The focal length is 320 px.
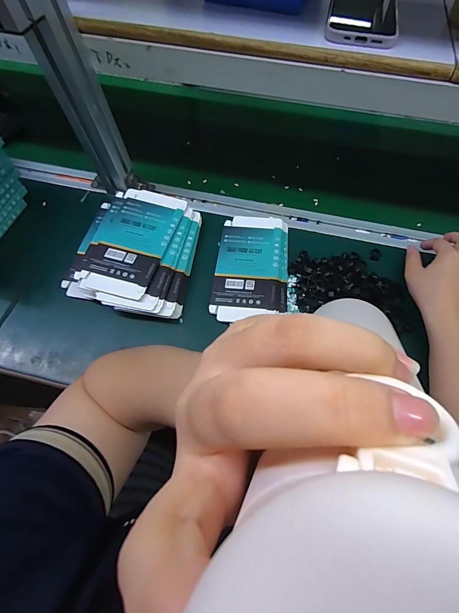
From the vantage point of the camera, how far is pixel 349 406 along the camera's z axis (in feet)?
0.223

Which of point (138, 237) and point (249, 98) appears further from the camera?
point (249, 98)

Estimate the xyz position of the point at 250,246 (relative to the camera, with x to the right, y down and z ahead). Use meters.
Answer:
(0.033, -0.093, 0.461)

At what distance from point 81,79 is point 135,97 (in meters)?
0.303

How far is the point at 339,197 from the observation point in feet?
1.687

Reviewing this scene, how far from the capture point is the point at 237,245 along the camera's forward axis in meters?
0.464

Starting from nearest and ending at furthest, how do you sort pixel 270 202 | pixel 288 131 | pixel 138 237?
pixel 138 237 < pixel 270 202 < pixel 288 131

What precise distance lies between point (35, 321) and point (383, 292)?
1.543 ft

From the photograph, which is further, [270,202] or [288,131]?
[288,131]

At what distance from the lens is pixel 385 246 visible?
44.8cm

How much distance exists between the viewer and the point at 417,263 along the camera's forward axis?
15.67 inches

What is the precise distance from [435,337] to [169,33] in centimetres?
45.4

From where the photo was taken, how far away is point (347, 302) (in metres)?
0.221

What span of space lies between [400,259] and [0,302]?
563 mm

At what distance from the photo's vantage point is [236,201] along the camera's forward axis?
51.9cm

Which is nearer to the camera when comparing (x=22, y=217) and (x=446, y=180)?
(x=22, y=217)

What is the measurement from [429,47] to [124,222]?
43.3 centimetres

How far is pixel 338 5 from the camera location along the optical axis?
581mm

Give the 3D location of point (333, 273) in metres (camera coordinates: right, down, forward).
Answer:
(0.149, -0.051, 0.434)

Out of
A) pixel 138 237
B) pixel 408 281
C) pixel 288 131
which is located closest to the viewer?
pixel 408 281

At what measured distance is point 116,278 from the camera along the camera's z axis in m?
0.426

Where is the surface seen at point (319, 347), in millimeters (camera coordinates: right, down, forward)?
(27, 11, 93)

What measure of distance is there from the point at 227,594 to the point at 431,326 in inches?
15.90
